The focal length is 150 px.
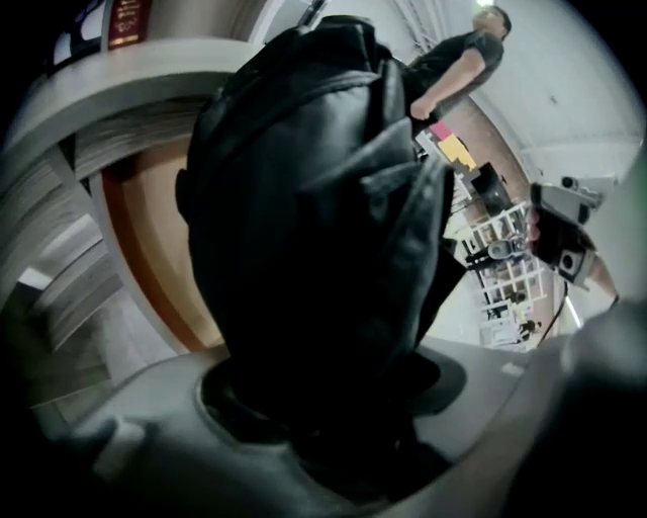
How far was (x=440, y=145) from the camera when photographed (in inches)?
50.93
